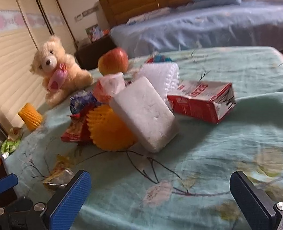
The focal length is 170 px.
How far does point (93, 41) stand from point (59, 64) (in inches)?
75.70

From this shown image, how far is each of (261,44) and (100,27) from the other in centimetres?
228.6

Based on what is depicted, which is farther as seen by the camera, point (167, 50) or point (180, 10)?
point (180, 10)

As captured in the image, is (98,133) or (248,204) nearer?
(248,204)

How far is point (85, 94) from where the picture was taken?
0.32 m

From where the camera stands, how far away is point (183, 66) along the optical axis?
360 mm

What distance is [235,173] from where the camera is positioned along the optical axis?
0.09m

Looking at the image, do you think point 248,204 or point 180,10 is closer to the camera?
point 248,204

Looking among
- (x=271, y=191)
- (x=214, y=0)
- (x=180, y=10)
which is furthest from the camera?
(x=180, y=10)

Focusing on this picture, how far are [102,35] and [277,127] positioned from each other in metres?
2.43

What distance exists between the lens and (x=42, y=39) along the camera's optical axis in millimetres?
1268

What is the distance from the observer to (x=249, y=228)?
86 mm

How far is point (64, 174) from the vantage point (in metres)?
0.16

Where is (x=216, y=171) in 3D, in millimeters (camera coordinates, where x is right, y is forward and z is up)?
(73, 144, -55)

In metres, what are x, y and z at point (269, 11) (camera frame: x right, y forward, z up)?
(0.667, 0.564, 0.587)

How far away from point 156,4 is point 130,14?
0.43 m

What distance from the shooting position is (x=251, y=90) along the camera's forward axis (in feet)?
0.70

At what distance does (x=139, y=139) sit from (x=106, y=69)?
311mm

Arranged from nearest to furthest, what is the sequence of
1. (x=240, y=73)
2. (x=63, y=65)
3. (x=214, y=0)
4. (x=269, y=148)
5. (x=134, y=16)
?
1. (x=269, y=148)
2. (x=240, y=73)
3. (x=63, y=65)
4. (x=214, y=0)
5. (x=134, y=16)

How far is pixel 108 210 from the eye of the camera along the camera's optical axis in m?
0.15

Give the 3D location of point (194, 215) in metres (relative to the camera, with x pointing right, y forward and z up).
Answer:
(0.044, 0.119, -0.087)

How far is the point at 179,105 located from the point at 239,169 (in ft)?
0.39

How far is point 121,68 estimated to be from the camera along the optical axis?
445mm
